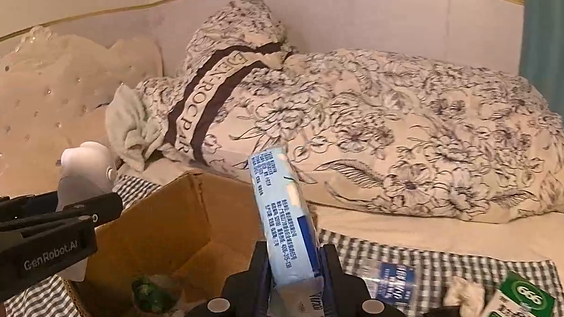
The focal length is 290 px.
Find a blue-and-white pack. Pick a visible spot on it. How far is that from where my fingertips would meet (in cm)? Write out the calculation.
Where the fingertips would meet: pixel (297, 256), depth ≈ 12.9 cm
Blue-and-white pack: pixel (283, 212), depth ≈ 11.5 cm
Ahead = object depth − fingertip depth = 11.5 − 12.9 = -1.4 cm
Right of the fingertips ≈ -0.6 cm
Down from the fingertips ≈ -2.2 cm
Total distance = √(ahead² + right² + down²) = √((-1.4)² + (-0.6)² + (-2.2)²) = 2.7 cm
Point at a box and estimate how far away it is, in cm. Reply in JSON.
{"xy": [198, 229], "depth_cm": 47.7}
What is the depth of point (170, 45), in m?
1.561
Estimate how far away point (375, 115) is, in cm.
59.6
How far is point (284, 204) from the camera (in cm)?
11.8
